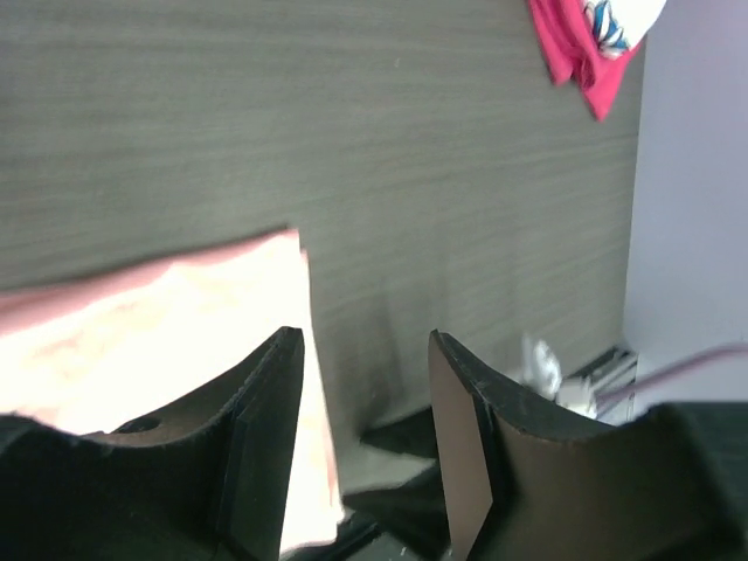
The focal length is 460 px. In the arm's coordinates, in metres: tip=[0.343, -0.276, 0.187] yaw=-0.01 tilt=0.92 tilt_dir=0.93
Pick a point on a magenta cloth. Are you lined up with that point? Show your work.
Magenta cloth: at (562, 26)
Where the gripper would land, going straight down: (197, 272)
Error right in the picture ≈ 0.335 m
Error up in the picture ≈ 0.204 m
Picture right, in the arm's axes = (cos(yaw), sin(yaw)) = (cos(-0.01), sin(-0.01)) = (1.000, -0.010)
Picture up, in the arm's axes = (-sin(yaw), cos(yaw)) = (0.010, 1.000)
Move = error right · picture right + error up · picture up = 0.335 · (1.000, -0.010) + 0.204 · (0.010, 1.000) = (0.337, 0.201) m
Goal = tip + move = (0.343, -0.276) + (0.337, 0.201) = (0.680, -0.075) m
Length of the move = √(0.337² + 0.201²) = 0.392 m
Lined up (within 0.02 m)? 0.392 ≥ 0.02, so no
